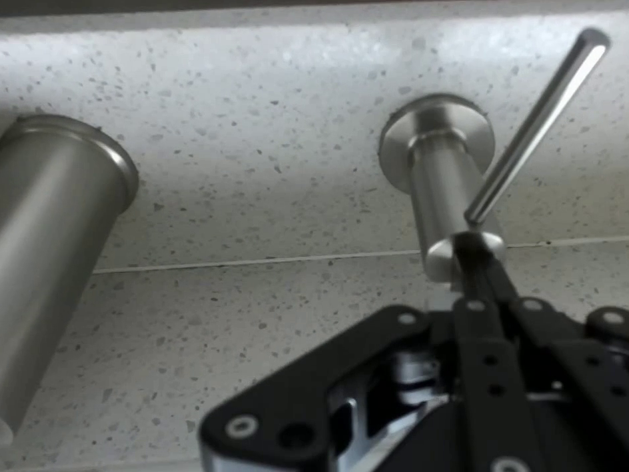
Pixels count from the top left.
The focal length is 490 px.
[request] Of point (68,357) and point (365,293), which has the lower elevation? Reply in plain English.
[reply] It's point (365,293).
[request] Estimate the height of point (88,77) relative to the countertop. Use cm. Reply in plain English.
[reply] Its height is 0.0 cm.
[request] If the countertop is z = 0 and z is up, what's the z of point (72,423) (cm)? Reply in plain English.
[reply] It's 8.3 cm up.
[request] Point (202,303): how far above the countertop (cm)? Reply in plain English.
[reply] It's 2.5 cm up.
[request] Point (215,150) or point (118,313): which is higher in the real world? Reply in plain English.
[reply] It's point (118,313).
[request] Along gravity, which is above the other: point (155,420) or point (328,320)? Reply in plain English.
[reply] Point (155,420) is higher.
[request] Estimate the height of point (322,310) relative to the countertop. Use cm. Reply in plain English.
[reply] It's 3.4 cm up.
